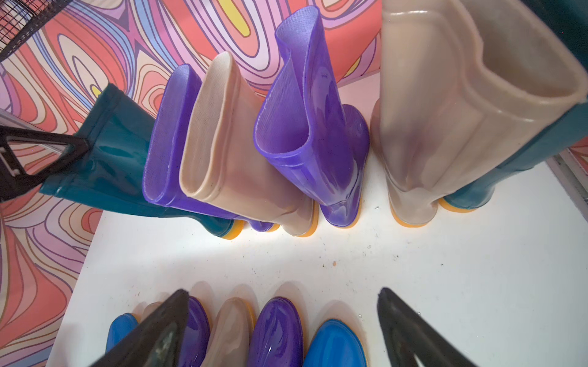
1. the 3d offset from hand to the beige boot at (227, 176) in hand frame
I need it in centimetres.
left 5.2 cm / up 1.1 cm / forward 10.5 cm
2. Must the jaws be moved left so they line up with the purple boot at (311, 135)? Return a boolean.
false
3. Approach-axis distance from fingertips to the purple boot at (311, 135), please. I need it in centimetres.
7.3 cm
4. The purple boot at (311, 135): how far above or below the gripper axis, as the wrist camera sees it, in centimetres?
up 5.3 cm
